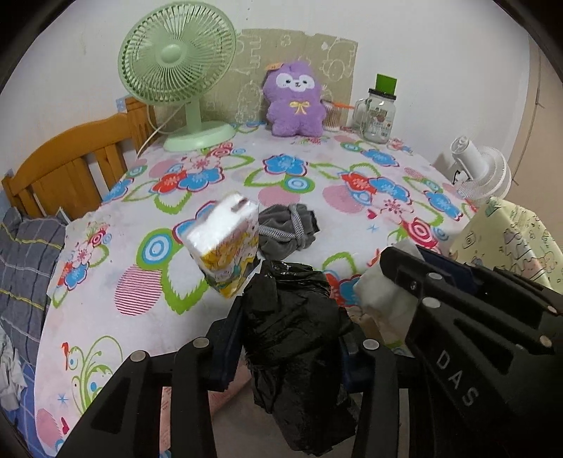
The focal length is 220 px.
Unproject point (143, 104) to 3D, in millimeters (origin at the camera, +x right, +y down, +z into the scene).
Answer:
(-360, -365, 379)

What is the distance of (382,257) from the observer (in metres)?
0.12

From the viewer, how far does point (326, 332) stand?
8.8cm

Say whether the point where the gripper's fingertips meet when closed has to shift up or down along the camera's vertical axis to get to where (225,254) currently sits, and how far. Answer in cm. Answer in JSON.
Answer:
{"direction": "up", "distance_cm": 3.0}

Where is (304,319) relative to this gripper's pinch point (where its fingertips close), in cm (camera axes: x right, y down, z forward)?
(1.0, -0.2, -3.7)

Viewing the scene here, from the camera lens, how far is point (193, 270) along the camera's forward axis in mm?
189

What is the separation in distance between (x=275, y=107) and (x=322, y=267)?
39.1 cm

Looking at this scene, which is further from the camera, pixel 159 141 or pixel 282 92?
pixel 159 141

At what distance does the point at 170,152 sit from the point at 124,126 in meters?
0.23

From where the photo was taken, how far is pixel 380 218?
25.5 centimetres

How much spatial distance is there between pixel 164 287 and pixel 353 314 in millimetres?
167

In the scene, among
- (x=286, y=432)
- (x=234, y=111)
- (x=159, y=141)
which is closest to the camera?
(x=286, y=432)

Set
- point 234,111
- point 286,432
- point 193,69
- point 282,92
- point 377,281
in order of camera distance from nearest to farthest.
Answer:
point 286,432, point 377,281, point 193,69, point 282,92, point 234,111

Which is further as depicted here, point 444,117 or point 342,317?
point 444,117

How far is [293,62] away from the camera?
40.9cm

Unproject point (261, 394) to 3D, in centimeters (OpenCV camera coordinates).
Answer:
(-1.1, 7.5, 9.0)

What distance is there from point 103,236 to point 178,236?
12.1 cm

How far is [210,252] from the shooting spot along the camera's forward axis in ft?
0.39

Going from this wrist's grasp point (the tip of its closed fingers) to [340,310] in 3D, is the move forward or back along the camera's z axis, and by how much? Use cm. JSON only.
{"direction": "back", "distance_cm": 3.3}

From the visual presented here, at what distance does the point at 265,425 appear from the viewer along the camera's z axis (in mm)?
106

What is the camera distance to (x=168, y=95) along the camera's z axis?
27.1 cm

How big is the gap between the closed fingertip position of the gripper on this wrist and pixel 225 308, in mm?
61

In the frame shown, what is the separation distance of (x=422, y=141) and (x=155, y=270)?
0.87 m

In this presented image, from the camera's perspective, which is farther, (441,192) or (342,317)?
(441,192)

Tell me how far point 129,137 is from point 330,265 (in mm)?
625

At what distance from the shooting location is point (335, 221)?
245 mm

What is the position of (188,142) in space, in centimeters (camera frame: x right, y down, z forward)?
(-19.9, -21.7, 38.3)
